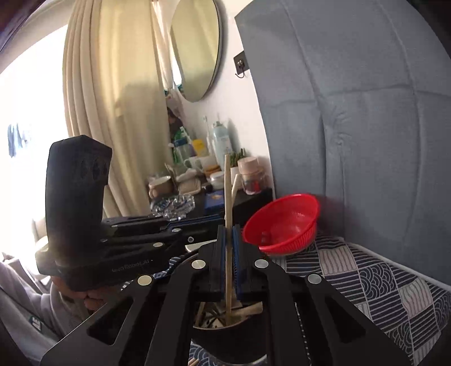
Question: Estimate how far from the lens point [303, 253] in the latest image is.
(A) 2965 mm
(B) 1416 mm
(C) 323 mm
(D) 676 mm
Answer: C

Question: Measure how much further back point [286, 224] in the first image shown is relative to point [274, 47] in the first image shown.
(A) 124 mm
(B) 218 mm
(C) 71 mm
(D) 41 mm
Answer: A

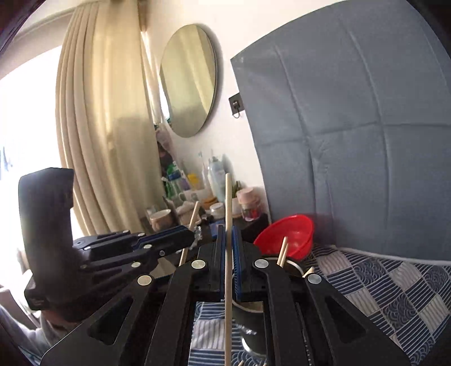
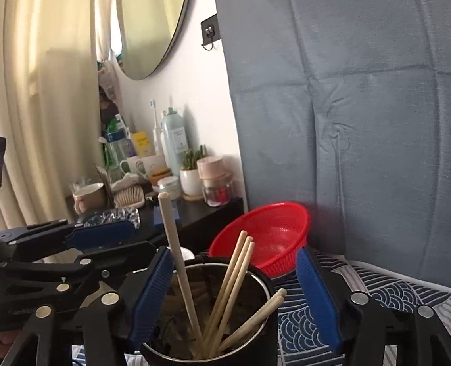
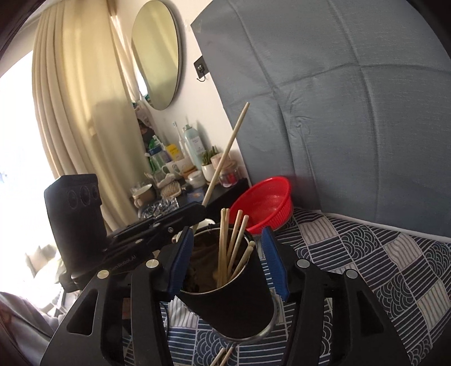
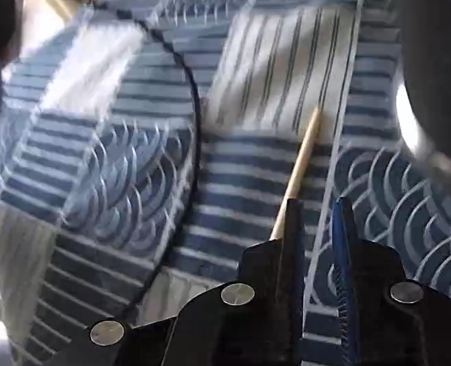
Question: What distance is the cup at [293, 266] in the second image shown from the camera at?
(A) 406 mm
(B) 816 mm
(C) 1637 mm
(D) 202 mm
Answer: D

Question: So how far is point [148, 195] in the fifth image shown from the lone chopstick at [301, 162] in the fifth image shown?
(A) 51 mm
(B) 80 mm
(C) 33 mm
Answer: B

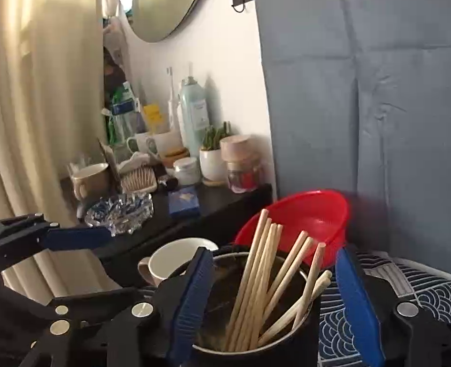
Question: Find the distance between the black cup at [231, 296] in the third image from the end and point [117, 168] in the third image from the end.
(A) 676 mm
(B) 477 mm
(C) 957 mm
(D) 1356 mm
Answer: C

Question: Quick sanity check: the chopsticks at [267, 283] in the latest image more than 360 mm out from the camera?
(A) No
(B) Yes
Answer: A

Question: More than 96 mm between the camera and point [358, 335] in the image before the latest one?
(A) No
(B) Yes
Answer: A

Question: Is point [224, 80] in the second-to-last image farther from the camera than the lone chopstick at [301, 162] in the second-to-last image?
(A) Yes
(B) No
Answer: A

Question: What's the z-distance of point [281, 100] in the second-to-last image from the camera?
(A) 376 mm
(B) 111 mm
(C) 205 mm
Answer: C

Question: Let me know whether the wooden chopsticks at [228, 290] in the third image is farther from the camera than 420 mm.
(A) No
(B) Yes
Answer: A

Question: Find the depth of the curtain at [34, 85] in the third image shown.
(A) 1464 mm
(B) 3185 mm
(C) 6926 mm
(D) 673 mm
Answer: D

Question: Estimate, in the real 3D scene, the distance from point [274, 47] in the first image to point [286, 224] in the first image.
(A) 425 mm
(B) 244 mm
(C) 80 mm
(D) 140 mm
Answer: A

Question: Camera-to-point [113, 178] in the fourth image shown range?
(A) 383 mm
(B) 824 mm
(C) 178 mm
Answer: B

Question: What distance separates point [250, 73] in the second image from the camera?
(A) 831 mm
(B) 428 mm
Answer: B

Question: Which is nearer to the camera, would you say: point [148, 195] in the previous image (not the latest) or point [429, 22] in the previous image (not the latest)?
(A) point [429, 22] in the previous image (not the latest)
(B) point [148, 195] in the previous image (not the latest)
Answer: A

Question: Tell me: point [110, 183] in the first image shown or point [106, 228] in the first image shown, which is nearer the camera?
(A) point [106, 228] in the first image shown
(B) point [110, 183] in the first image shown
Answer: A

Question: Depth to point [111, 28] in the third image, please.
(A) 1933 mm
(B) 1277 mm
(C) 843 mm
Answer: C

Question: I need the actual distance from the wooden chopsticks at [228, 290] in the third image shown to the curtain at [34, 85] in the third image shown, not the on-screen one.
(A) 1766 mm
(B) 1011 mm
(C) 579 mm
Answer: B

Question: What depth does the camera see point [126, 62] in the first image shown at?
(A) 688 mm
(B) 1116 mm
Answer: A

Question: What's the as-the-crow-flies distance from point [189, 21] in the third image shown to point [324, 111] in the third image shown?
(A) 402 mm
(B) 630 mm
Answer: A

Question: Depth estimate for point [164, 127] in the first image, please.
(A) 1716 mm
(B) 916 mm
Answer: B

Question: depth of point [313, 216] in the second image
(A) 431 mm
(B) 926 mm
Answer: A

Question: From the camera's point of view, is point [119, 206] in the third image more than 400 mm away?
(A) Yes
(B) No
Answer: A

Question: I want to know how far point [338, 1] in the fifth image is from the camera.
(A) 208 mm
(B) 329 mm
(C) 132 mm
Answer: A

